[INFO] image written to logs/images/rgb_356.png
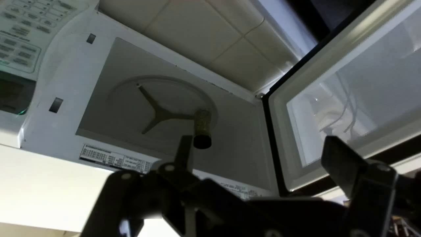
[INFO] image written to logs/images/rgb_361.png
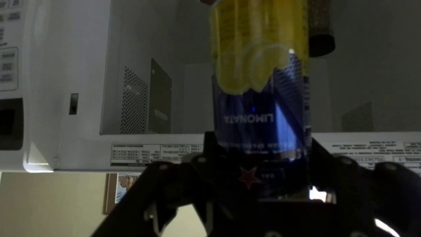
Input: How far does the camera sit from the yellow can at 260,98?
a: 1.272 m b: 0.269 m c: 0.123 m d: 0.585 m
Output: c: 0.123 m
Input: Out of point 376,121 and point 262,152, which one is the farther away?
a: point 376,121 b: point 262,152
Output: a: point 376,121
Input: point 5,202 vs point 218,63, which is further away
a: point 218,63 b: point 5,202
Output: b: point 5,202
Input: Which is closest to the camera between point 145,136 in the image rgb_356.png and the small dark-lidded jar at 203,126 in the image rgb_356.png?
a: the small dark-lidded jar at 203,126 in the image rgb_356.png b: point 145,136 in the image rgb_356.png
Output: a: the small dark-lidded jar at 203,126 in the image rgb_356.png
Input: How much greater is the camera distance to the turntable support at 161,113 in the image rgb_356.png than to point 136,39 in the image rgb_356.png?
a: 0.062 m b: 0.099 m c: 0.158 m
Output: c: 0.158 m
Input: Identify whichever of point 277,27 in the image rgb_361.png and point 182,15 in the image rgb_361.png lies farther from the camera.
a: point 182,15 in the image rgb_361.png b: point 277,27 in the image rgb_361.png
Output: a: point 182,15 in the image rgb_361.png
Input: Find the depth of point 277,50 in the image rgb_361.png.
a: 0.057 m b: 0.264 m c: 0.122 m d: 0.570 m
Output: c: 0.122 m
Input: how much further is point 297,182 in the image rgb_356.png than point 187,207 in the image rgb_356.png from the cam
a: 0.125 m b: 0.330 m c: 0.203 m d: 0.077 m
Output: b: 0.330 m
